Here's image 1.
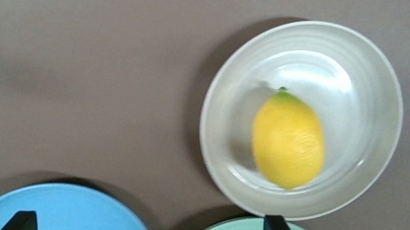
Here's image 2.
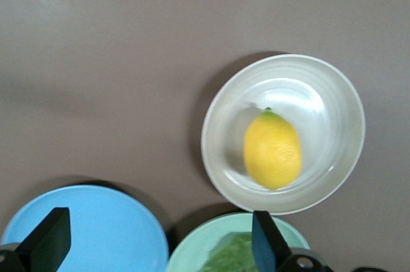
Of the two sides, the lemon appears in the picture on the right.
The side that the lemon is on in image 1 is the right.
